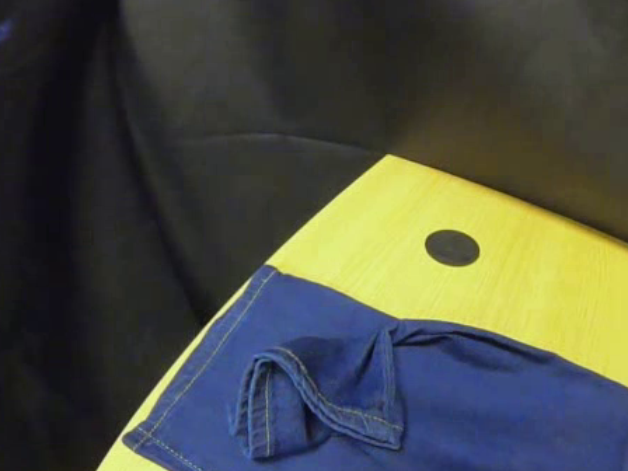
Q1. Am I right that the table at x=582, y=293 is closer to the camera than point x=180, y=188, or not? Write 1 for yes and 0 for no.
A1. 1

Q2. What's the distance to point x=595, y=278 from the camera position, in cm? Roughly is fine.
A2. 36 cm.

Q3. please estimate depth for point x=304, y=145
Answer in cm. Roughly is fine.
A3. 56 cm.

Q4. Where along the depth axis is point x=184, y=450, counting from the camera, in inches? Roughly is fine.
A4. 10 in.

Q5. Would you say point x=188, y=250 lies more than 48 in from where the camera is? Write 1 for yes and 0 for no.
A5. 0

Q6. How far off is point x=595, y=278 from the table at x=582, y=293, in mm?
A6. 32 mm.

